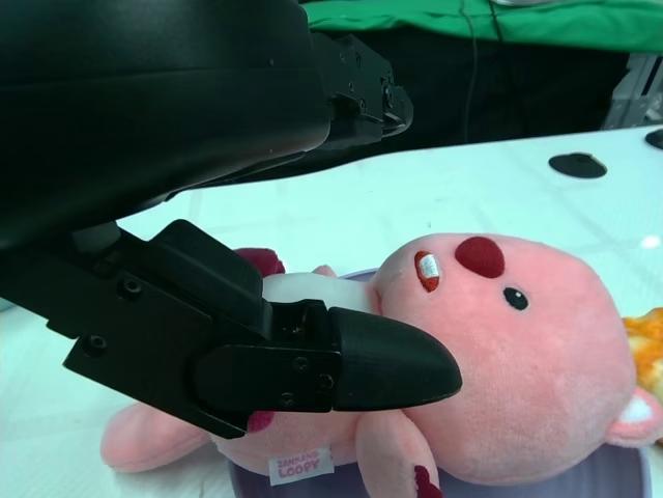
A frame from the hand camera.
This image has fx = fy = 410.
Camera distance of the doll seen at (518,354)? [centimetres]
14.3 cm

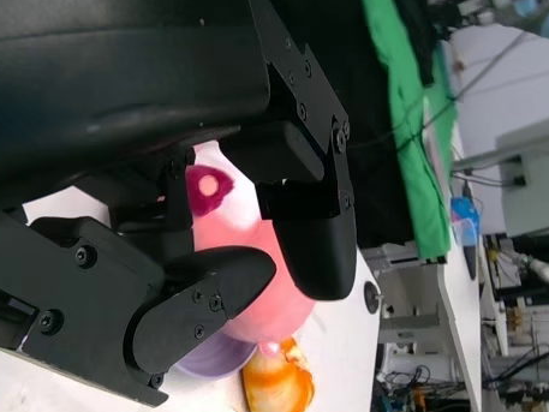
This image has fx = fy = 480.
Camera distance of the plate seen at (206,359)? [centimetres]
39.5 cm

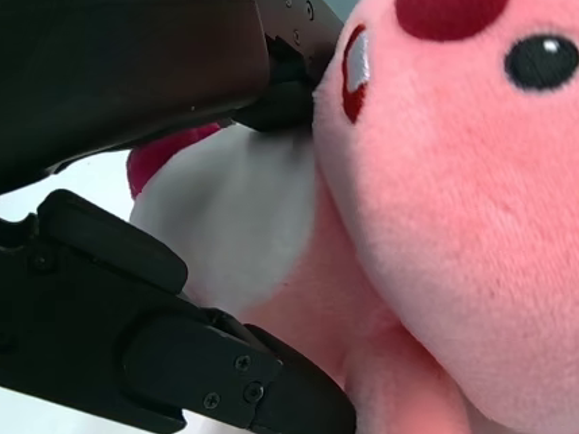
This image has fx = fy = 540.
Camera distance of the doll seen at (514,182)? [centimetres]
7.8 cm

